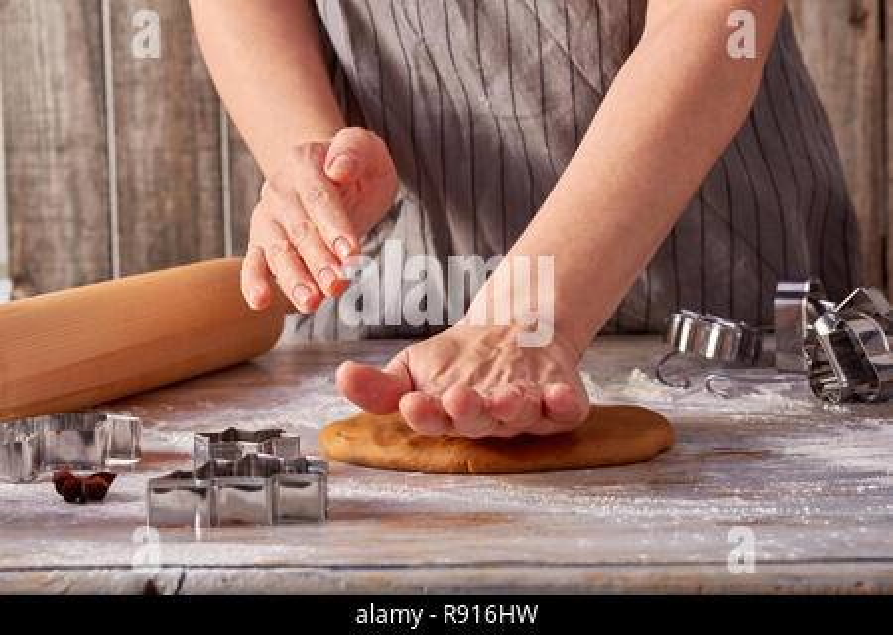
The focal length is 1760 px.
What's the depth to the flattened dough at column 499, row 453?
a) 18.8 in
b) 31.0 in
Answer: b
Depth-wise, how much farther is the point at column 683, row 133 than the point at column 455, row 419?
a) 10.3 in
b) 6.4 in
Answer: b
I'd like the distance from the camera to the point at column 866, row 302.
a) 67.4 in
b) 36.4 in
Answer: b
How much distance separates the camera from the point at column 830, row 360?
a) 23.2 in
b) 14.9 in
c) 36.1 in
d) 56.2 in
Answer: c
